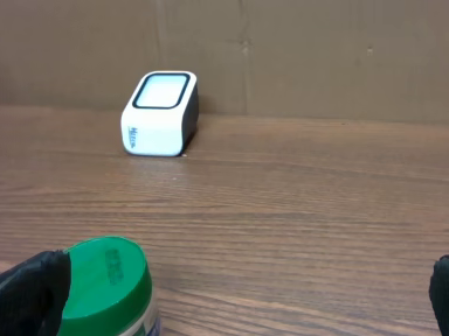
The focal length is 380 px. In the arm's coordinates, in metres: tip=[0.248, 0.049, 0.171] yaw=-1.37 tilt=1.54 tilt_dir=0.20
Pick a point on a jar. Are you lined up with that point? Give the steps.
Jar: pixel (109, 287)
Going straight down, the gripper lands: below the picture
Error right in the picture ≈ -0.089 m
Error up in the picture ≈ 0.090 m
Picture right, in the arm's axes = (cos(yaw), sin(yaw)) = (cos(-1.37), sin(-1.37)) = (0.199, -0.980)
Picture up, in the arm's axes = (-sin(yaw), cos(yaw)) = (0.980, 0.199)
Move = error right × picture right + error up × picture up = -0.089 × (0.199, -0.980) + 0.090 × (0.980, 0.199) = (0.070, 0.105) m
New position = tip + move = (0.248, 0.049) + (0.070, 0.105) = (0.318, 0.154) m
Length of the move = √(0.070² + 0.105²) = 0.126 m
Lined up (within 0.02 m)? 0.126 ≥ 0.02, so no
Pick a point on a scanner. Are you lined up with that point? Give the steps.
Scanner: pixel (161, 116)
Going straight down, the gripper lands: below the picture
Error right in the picture ≈ -0.129 m
Error up in the picture ≈ 0.401 m
Picture right, in the arm's axes = (cos(yaw), sin(yaw)) = (cos(-1.37), sin(-1.37)) = (0.199, -0.980)
Picture up, in the arm's axes = (-sin(yaw), cos(yaw)) = (0.980, 0.199)
Move = error right × picture right + error up × picture up = -0.129 × (0.199, -0.980) + 0.401 × (0.980, 0.199) = (0.367, 0.206) m
New position = tip + move = (0.248, 0.049) + (0.367, 0.206) = (0.615, 0.255) m
Length of the move = √(0.367² + 0.206²) = 0.421 m
Lined up (within 0.02 m)? 0.421 ≥ 0.02, so no
